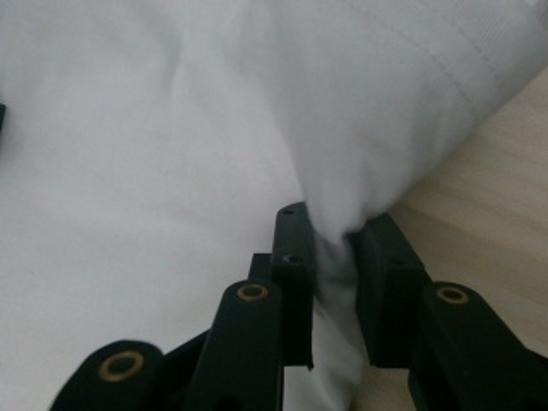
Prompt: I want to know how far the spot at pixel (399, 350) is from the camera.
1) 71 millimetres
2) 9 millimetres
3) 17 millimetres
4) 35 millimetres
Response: 1

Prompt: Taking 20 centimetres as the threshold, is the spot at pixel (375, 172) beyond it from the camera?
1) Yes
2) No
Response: 2

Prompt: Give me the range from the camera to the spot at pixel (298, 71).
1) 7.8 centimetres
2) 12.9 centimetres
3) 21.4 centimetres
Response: 1

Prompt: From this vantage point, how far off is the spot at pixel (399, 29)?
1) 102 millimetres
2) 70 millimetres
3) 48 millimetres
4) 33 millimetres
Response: 2

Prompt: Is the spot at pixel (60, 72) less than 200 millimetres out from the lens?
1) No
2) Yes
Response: 2

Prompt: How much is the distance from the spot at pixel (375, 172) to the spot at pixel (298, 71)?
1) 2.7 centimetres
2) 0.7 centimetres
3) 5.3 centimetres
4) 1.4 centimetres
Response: 1

